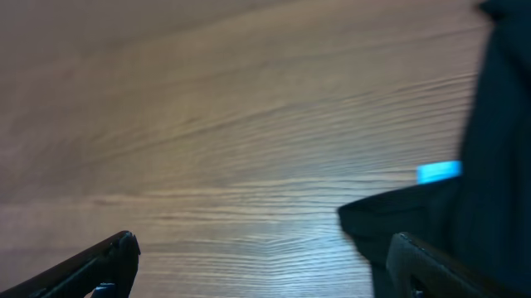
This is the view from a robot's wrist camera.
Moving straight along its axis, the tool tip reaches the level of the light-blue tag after 18.5 cm.
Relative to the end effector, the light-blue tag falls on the right.
